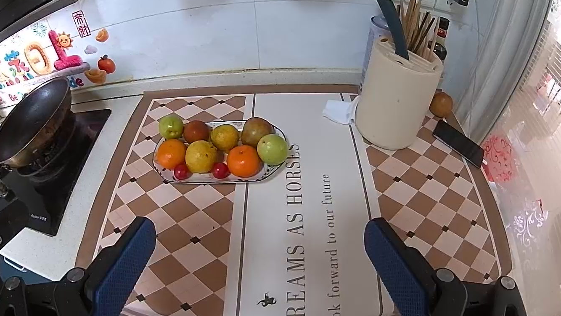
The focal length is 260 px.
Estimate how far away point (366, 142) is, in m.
0.54
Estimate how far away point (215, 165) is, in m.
0.48
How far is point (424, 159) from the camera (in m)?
0.50
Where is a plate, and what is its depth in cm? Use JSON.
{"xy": [196, 178], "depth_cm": 49.7}
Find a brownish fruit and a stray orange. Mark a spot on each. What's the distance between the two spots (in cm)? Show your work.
Brownish fruit: at (196, 130), depth ≈ 52.0 cm
Stray orange: at (170, 154), depth ≈ 48.6 cm
Offset across the image ≈ 6.6 cm
Depth offset = 52.0 - 48.6 = 3.4 cm
Distance = sqrt(offset across the image^2 + depth offset^2) = sqrt(6.6^2 + 3.4^2) = 7.4 cm
